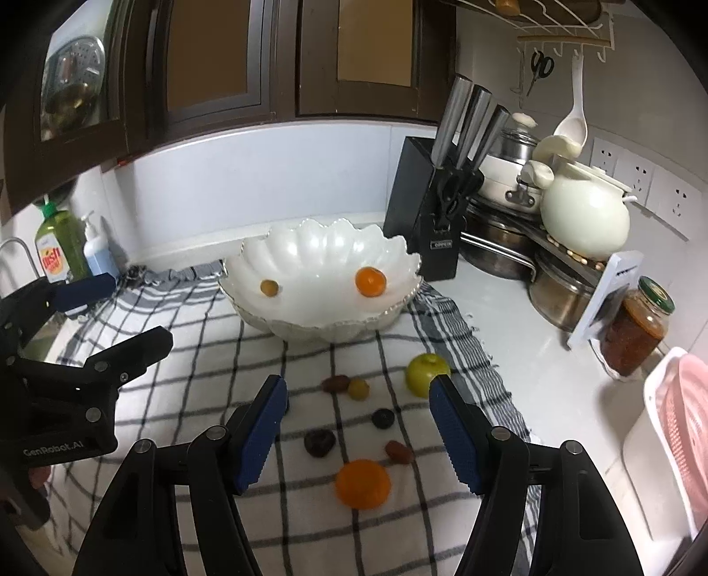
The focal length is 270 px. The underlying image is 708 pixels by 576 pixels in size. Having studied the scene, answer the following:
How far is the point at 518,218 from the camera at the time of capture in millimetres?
397

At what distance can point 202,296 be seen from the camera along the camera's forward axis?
0.409m

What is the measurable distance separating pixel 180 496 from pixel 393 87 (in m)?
0.743

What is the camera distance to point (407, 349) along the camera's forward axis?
1.102ft

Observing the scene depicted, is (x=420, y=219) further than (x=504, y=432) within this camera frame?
Yes

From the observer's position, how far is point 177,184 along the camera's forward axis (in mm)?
389

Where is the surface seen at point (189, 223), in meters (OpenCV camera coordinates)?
(-0.333, -0.159, 0.445)

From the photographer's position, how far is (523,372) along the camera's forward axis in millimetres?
304

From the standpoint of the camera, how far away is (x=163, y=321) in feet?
1.164

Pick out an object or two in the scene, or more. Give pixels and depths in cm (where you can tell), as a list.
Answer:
- black knife block [431, 225]: 40.3 cm
- green apple [427, 374]
- pink basket [682, 429]
- white scalloped bowl [248, 257]: 40.7 cm
- small yellow fruit [269, 287]: 38.8 cm
- white kettle [584, 217]: 25.7 cm

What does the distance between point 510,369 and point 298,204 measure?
462mm

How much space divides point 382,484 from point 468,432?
0.475 feet

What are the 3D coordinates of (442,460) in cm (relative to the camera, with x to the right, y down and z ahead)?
(8.0, 14.8, 22.1)

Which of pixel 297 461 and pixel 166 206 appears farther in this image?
pixel 166 206

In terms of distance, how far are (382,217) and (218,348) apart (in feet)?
1.354

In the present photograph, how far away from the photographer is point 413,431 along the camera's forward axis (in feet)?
0.812

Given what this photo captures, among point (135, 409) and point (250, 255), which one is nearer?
point (135, 409)

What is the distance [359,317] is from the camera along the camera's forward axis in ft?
1.210
